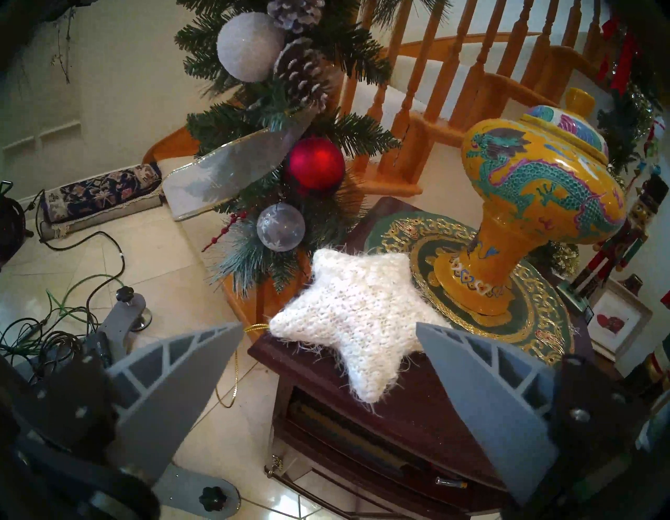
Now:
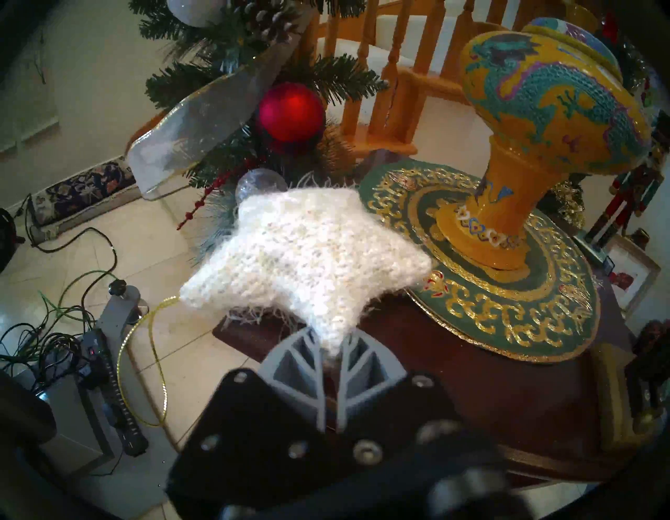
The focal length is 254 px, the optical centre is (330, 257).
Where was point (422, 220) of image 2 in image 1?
[421, 267]
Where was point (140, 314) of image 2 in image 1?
[143, 322]
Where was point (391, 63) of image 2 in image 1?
[405, 110]
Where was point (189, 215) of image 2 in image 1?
[214, 240]
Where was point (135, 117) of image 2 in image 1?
[157, 131]
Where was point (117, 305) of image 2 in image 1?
[122, 311]
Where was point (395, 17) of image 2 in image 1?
[413, 59]
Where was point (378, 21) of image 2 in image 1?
[397, 61]
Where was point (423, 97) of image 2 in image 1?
[431, 142]
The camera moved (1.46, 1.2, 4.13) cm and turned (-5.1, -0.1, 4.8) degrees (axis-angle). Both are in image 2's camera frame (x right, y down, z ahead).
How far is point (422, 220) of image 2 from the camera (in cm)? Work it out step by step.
Match in image 1: (421, 267)
Lens distortion: small
Without the rotation = (421, 267) rotated by (5.1, 0.1, -4.8) degrees = (421, 237)
Parallax in y = 237 - 220 = 17 px
Pixels from centre = 237 - 257 = -20 px
Depth = (focal length * move down - pixels from centre * move ahead) / parallax = (254 * 1.2 - (-20) * 4.13) / 17 = (304.8 - (-82.6)) / 17 = 387.4 / 17 = 22.8 cm
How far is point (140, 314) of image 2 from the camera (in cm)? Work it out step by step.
Match in image 1: (143, 322)
Lens distortion: too large to triangulate
Depth ≈ 81.8 cm
